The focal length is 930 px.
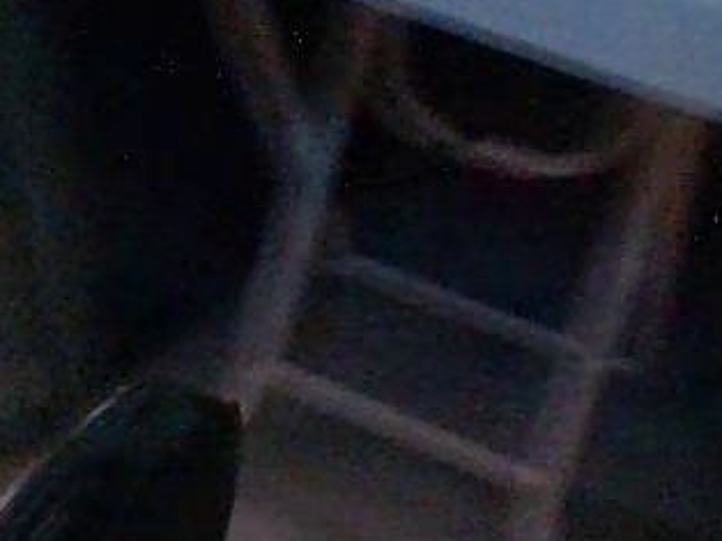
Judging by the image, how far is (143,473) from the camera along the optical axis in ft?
0.253

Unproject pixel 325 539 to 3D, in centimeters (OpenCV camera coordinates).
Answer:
(-3.6, 27.2, 94.5)

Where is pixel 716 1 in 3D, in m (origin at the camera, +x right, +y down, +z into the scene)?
(0.128, -0.097, 0.337)

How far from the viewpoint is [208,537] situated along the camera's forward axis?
3.57 inches

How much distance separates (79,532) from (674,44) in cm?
32.9

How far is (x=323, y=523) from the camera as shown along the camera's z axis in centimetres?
96.1

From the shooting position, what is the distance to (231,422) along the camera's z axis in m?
0.098

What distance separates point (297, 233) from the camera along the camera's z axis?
926mm

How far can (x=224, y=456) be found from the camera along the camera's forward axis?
95mm

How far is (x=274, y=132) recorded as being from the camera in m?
0.922

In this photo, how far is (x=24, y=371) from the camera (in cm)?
99.6

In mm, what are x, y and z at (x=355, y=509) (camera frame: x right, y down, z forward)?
(-5, 250, 975)

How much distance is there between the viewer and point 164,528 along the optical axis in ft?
0.262
